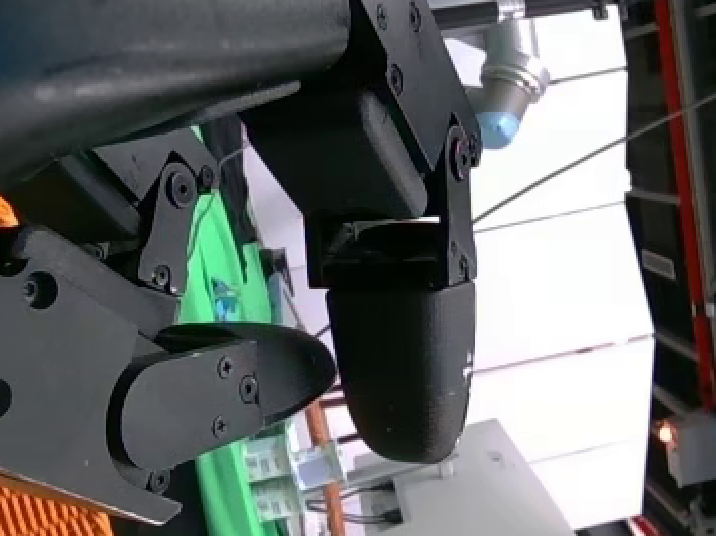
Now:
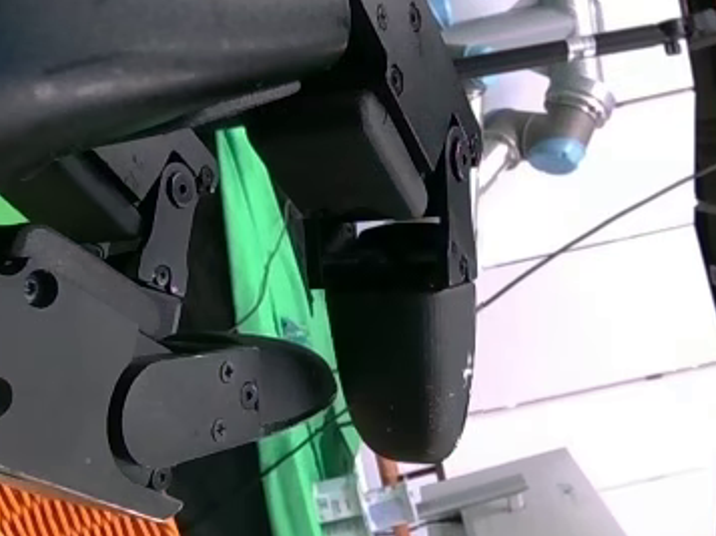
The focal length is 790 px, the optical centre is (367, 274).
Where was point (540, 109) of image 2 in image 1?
[476, 83]
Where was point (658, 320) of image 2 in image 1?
[589, 295]
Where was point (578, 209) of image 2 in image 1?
[513, 185]
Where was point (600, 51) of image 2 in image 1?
[530, 14]
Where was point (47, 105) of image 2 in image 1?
on the gripper
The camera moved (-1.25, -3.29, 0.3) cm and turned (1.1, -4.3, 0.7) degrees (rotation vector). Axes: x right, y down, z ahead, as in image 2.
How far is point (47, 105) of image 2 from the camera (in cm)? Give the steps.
Match in image 1: it moves with the camera, so can't triangulate
Depth by eye ~ 6.8 cm
